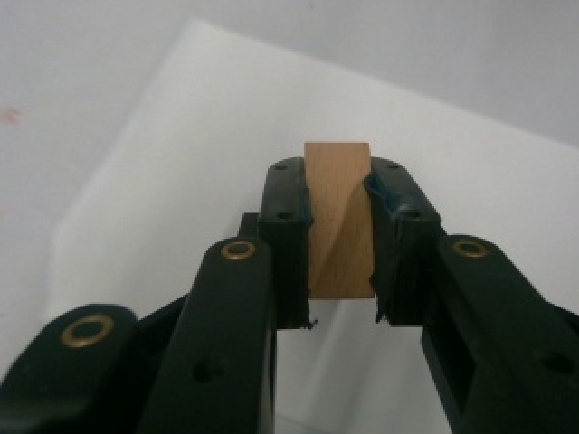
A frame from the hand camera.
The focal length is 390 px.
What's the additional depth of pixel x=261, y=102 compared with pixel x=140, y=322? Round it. 0.06 m
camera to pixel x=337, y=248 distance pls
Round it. 0.10 m
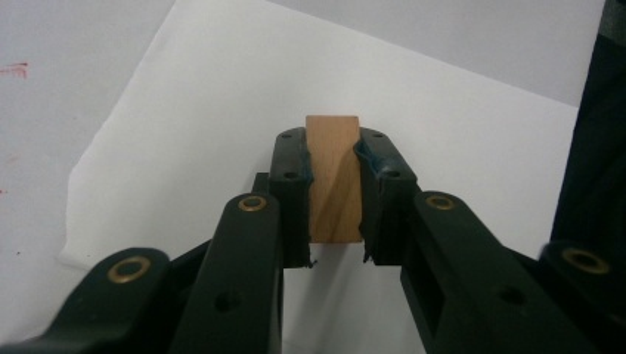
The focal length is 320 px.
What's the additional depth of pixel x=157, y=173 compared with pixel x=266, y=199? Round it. 0.03 m
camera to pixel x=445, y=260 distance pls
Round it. 0.06 m
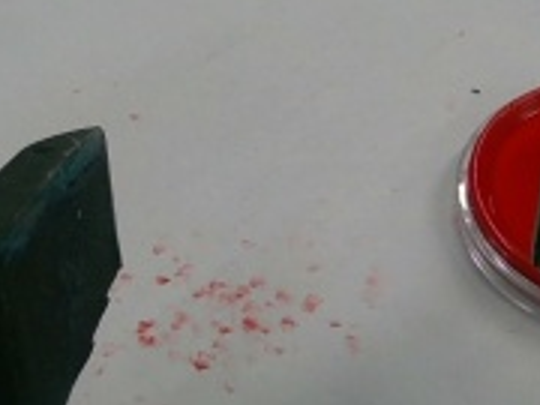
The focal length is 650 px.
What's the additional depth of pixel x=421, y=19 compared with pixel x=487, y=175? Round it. 0.07 m
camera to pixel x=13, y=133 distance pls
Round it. 0.24 m
